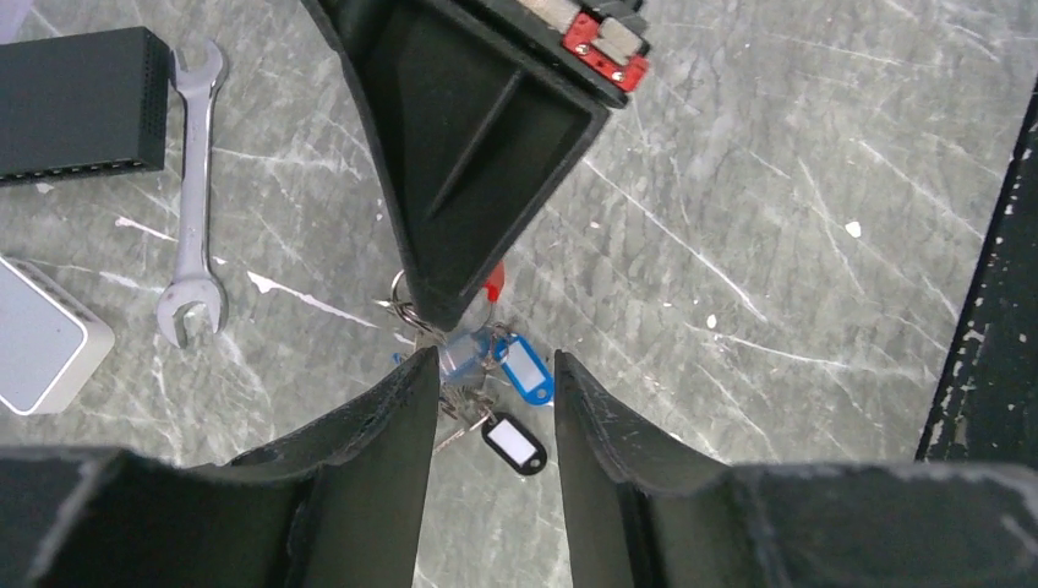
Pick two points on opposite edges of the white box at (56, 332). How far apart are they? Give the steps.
True size ≈ 8.7 cm
Opposite edges: (56, 284), (56, 412)
Apparent size = 412 - 284 = 128 px
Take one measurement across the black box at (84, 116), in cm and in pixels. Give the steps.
True size ≈ 10.0 cm
Opposite edges: (76, 36), (90, 174)
Apparent size = √((90 - 76)² + (174 - 36)²) = 139 px
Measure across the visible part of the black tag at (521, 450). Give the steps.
True size ≈ 4.3 cm
Opposite edges: (491, 420), (540, 470)
Apparent size = √((540 - 491)² + (470 - 420)²) = 70 px
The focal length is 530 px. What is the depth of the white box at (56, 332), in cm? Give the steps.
Depth = focal length × true size / apparent size = 530 × 8.7 / 128 = 36.0 cm
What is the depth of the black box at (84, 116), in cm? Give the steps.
Depth = focal length × true size / apparent size = 530 × 10.0 / 139 = 38.1 cm
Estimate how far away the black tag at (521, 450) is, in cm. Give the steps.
Depth = focal length × true size / apparent size = 530 × 4.3 / 70 = 32.6 cm
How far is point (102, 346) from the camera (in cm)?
35.7
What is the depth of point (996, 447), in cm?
29.9
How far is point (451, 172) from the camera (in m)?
0.144
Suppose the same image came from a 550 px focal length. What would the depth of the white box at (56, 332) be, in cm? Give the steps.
Depth = focal length × true size / apparent size = 550 × 8.7 / 128 = 37.4 cm
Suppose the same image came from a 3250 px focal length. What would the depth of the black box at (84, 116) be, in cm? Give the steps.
Depth = focal length × true size / apparent size = 3250 × 10.0 / 139 = 233.8 cm
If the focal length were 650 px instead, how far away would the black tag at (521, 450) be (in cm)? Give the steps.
Depth = focal length × true size / apparent size = 650 × 4.3 / 70 = 39.9 cm
